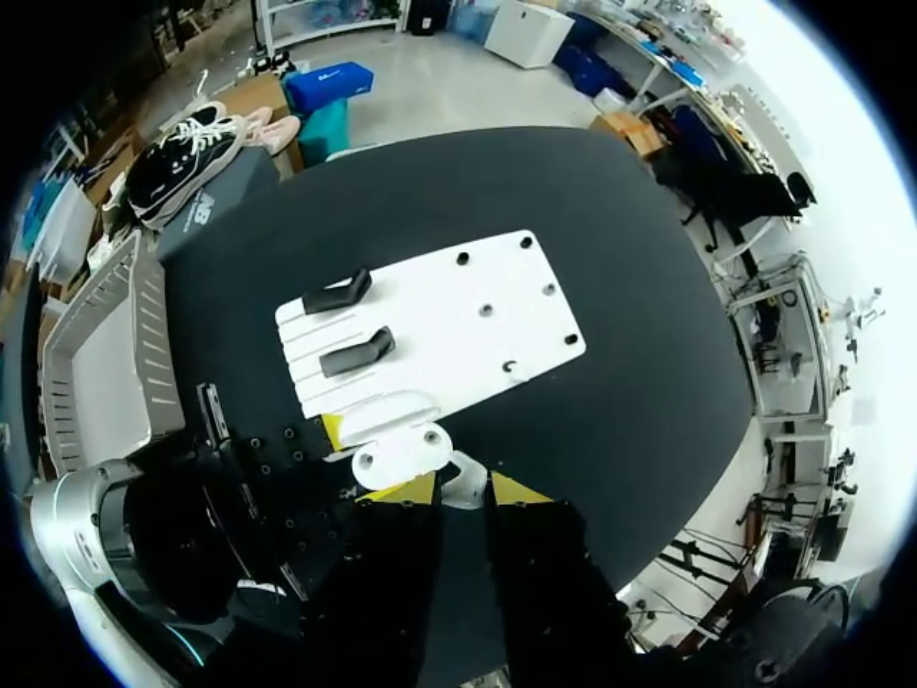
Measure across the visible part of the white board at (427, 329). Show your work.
Actual span ≈ 15.9 cm
Opposite edges: (405, 261), (455, 411)
Apparent span = √((455 − 405)² + (411 − 261)²) = 158 px
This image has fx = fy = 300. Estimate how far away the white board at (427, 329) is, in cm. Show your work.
Depth = focal length × actual span / apparent span = 300 × 15.9 / 158 = 30.2 cm
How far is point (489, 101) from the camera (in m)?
1.378
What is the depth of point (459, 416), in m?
0.289
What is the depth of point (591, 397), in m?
0.325
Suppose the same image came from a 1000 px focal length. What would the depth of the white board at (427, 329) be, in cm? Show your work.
Depth = focal length × actual span / apparent span = 1000 × 15.9 / 158 = 100.6 cm
